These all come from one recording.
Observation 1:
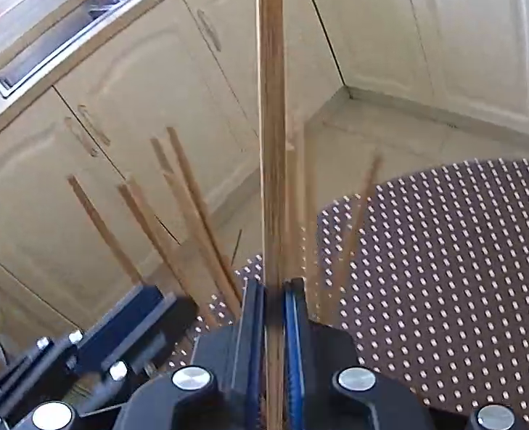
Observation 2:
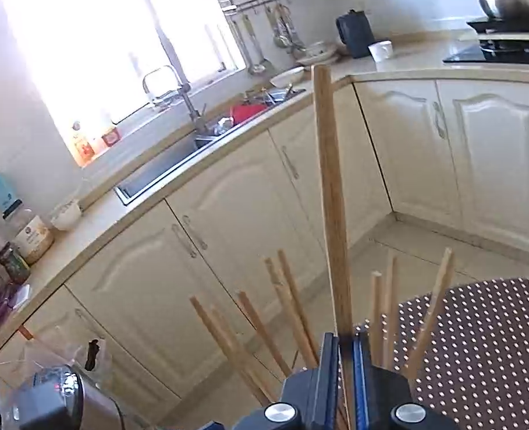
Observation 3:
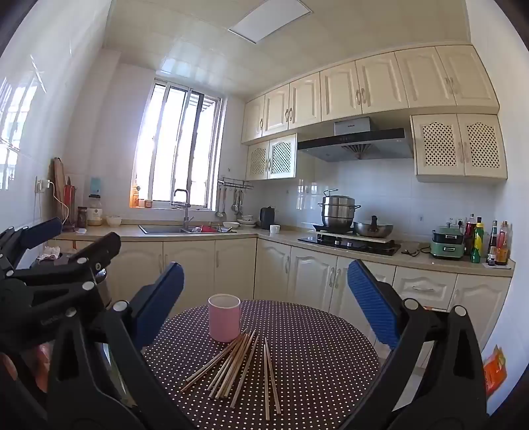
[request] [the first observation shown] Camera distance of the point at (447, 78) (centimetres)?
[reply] 114.1
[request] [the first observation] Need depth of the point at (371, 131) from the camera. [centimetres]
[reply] 141.0
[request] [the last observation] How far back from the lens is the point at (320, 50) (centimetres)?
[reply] 133.5
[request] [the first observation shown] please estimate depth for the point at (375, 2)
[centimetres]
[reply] 112.1
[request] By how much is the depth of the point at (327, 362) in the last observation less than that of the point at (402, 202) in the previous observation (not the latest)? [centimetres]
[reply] 108.2
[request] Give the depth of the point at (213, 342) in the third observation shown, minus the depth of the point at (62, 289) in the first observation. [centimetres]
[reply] -72.4
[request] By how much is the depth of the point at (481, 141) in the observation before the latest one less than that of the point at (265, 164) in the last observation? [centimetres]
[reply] 117.3
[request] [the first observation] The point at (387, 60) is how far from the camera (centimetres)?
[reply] 127.7
